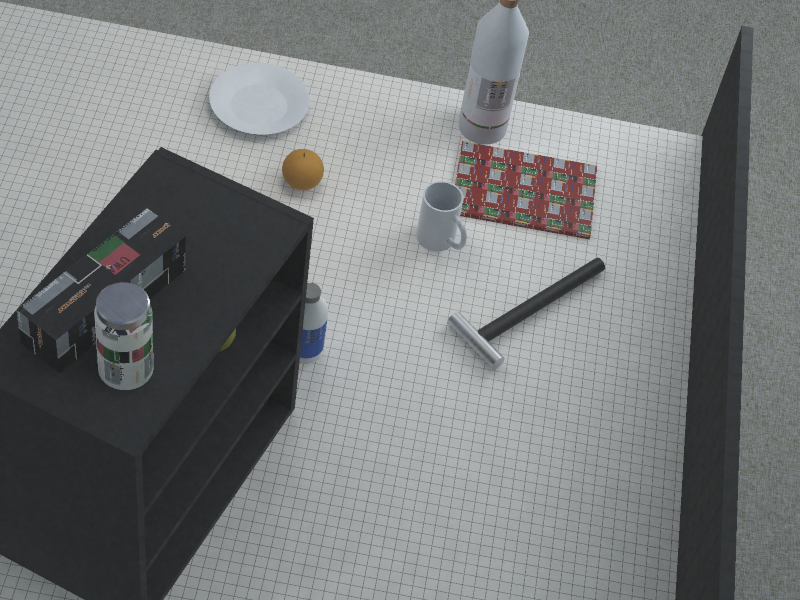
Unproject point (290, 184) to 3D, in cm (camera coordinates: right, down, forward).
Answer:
(-18.5, -19.5, 272.2)

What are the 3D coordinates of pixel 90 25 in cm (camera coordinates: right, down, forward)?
(-56.3, -50.0, 293.7)

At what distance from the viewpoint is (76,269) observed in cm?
194.2

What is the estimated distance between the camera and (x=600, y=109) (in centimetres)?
390.0

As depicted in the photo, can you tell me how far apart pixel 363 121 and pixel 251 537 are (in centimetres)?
86.1

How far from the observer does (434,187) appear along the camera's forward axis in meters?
2.663

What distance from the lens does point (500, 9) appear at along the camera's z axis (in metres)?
2.656

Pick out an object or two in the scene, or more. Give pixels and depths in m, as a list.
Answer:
- box (77, 290): 1.923 m
- plate (259, 98): 2.865 m

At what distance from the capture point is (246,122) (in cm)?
282.6

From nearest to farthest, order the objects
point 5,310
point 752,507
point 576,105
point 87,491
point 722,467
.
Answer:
point 87,491 → point 722,467 → point 5,310 → point 752,507 → point 576,105

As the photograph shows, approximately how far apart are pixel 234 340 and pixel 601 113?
1.932 metres

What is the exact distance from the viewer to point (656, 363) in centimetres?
260.4

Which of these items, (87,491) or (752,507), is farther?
(752,507)

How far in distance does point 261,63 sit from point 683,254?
0.823 meters

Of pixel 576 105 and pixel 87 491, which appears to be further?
pixel 576 105

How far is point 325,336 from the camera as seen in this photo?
2.566 meters

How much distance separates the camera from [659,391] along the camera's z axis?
101.20 inches

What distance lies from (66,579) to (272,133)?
914 mm
